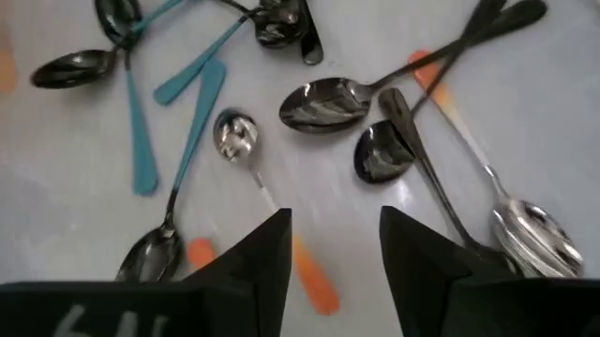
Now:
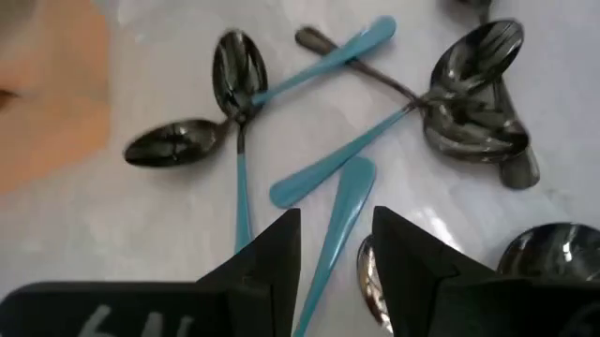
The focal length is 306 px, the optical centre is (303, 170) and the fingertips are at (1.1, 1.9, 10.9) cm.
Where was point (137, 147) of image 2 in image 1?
[42, 74]
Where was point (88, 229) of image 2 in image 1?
[13, 156]
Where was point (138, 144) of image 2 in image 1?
[42, 72]
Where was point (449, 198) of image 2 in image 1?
[272, 78]
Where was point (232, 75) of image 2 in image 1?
[110, 9]
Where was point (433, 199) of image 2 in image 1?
[262, 80]
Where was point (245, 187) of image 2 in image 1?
[135, 96]
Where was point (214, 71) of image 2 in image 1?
[97, 7]
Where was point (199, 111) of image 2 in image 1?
[92, 45]
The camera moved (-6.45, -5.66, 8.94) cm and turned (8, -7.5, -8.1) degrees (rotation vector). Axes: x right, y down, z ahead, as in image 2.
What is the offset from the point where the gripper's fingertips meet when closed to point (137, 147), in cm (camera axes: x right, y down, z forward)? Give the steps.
Match in image 1: (42, 74)
Lens distortion: small
With the camera's turn undone = (42, 74) rotated by (-8, 7.5, 8.1) degrees = (123, 97)
Shift in y = 97 - 147 = -50 px
Pixels from centre = 97 - 170 = -73 px
Depth = (focal length × move down - pixels from centre × move ahead) / shift = (306 × (-5.66) - (-73) × 8.94) / (-50) = (-1731.96 - (-652.62)) / (-50) = -1079.34 / (-50) = 21.6 cm
Right of the camera = (x - centre x) × depth / focal length = (137 - 303) × 21.6 / 306 = -11.7 cm
Down from the camera = (y - centre y) × depth / focal length = (147 - 170) × 21.6 / 306 = -1.6 cm
Offset = (right, down, depth) - fingertips = (-11.7, -1.6, 21.6) - (1.1, 1.9, 10.9) = (-12.8, -3.5, 10.7) cm
Between the fingers? no
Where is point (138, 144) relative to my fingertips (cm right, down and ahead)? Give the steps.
Match in image 1: (42, 72)
Lens distortion: small
With the camera's turn undone = (42, 72) rotated by (-8, 7.5, 8.1) degrees = (124, 95)
Shift in y = 95 - 144 = -49 px
Pixels from centre = 95 - 170 = -75 px
Depth = (focal length × move down - pixels from centre × move ahead) / shift = (306 × (-5.66) - (-75) × 8.94) / (-49) = (-1731.96 - (-670.5)) / (-49) = -1061.46 / (-49) = 21.7 cm
Right of the camera ≈ -11.9 cm
Down from the camera ≈ -1.9 cm
Offset = (right, down, depth) - fingertips = (-11.9, -1.9, 21.7) - (1.1, 1.9, 10.9) = (-13.0, -3.8, 10.8) cm
Between the fingers? no
